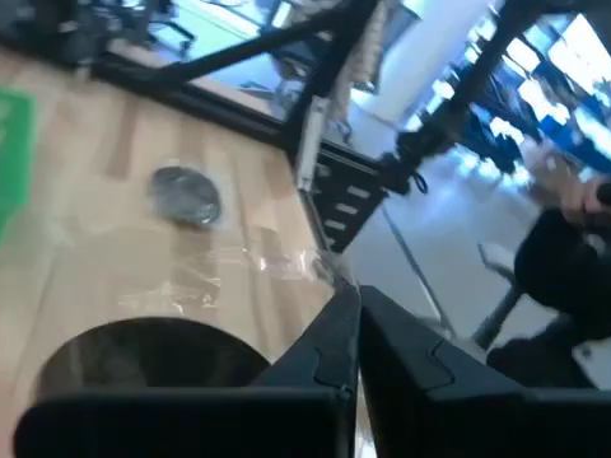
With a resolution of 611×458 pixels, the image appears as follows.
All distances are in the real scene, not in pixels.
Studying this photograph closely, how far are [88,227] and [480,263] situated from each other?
3.076 metres

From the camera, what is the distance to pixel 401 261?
2446mm

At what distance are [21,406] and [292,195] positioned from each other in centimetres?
41.3

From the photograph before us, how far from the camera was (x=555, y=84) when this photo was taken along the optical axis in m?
4.340

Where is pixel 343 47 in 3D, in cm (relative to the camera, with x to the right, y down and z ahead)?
(5.6, -26.8, 60.7)

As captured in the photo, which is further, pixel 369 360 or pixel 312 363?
pixel 369 360

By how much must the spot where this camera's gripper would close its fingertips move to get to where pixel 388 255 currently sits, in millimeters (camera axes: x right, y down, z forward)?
(482, 135, 2321)

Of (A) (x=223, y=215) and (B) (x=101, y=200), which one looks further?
(A) (x=223, y=215)

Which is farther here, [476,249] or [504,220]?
[504,220]

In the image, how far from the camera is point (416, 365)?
63 millimetres

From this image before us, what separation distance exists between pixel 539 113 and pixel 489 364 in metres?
4.575

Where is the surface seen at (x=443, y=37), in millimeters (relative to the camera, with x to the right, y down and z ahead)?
(1416, -1959, 4145)

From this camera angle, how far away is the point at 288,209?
56.3 cm

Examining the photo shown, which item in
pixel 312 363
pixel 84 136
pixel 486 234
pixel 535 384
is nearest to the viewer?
pixel 312 363

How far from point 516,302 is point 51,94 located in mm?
1043

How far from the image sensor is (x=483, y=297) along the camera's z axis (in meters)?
2.641

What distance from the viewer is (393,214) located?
115.81 inches

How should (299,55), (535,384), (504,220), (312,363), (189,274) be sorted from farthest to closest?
(504,220) → (535,384) → (299,55) → (189,274) → (312,363)

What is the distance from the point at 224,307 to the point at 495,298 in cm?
273.2

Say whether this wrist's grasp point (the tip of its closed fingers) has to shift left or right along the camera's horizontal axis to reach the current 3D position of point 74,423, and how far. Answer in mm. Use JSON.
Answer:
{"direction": "left", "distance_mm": 35}

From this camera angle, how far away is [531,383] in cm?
73.0

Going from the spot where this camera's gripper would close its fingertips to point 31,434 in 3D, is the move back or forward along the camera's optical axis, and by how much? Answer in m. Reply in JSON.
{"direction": "back", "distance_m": 0.073}

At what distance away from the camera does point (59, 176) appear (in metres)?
0.400

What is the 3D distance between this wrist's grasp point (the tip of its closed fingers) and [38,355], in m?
0.253

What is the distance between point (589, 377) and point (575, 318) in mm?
125

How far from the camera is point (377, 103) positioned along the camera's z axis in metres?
4.519

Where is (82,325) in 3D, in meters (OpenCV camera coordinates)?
(-0.159, 0.069, 0.299)
